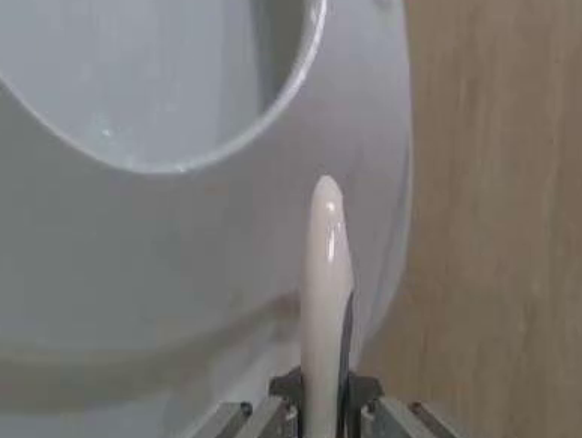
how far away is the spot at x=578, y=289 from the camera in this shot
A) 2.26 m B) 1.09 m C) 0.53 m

C)

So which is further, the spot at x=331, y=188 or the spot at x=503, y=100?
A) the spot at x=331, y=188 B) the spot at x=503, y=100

B)

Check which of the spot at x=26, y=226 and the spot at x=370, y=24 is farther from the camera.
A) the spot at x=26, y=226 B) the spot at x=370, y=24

B)

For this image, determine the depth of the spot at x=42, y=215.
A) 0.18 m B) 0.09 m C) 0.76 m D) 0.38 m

A)

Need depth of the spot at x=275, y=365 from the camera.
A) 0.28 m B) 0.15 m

A)

